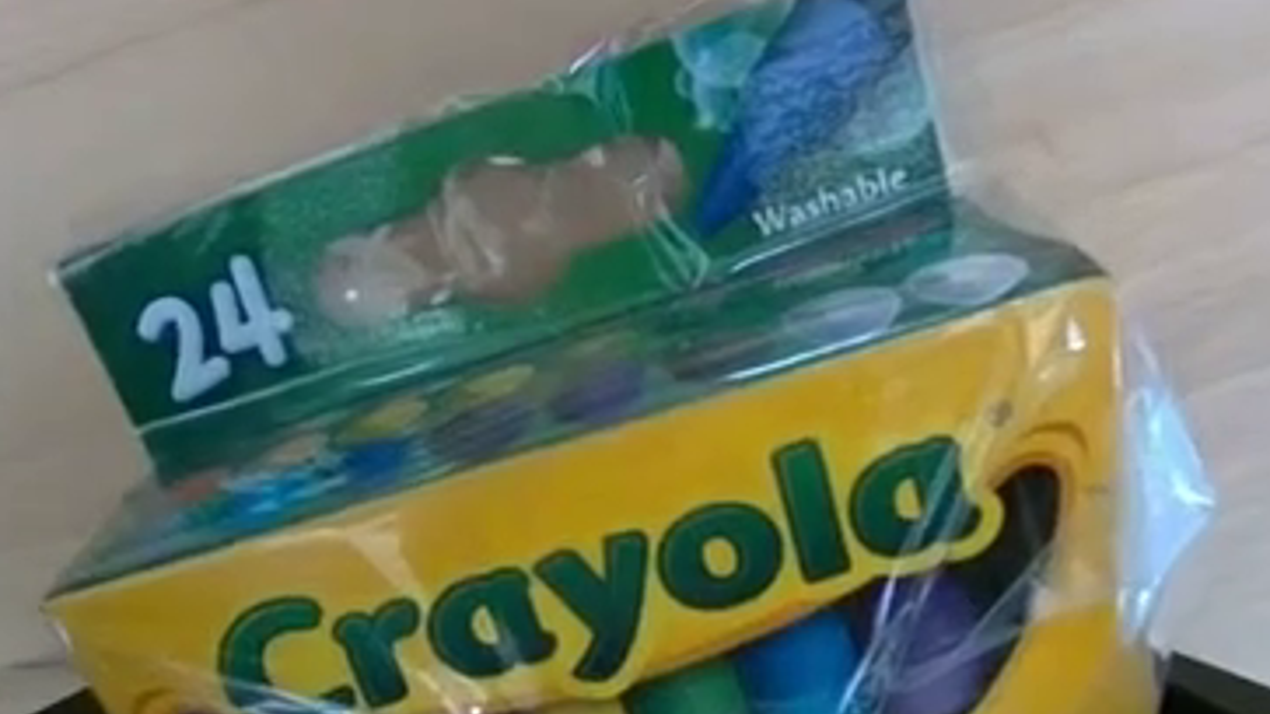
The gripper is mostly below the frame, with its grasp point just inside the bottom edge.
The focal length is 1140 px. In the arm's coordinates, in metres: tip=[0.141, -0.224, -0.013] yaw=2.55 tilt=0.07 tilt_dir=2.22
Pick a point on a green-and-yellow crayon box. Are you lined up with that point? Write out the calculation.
Green-and-yellow crayon box: at (603, 603)
Going straight down, the gripper lands at: (628, 688)
Gap right in the image: about -0.007 m
Gap up in the image: about 0.023 m
Image right, in the arm's axes = (cos(yaw), sin(yaw)) = (cos(2.55), sin(2.55)) = (-0.830, 0.558)
Image up, in the arm's axes = (-sin(yaw), cos(yaw)) = (-0.558, -0.830)
Move = gap right * image right + gap up * image up = -0.007 * (-0.830, 0.558) + 0.023 * (-0.558, -0.830) = (-0.007, -0.023) m
Goal = tip + move = (0.141, -0.224) + (-0.007, -0.023) = (0.134, -0.247) m
Length of the move = sqrt((-0.007)^2 + (-0.023)^2) = 0.024 m
Lined up (within 0.02 m)? 0.024 >= 0.02, so no
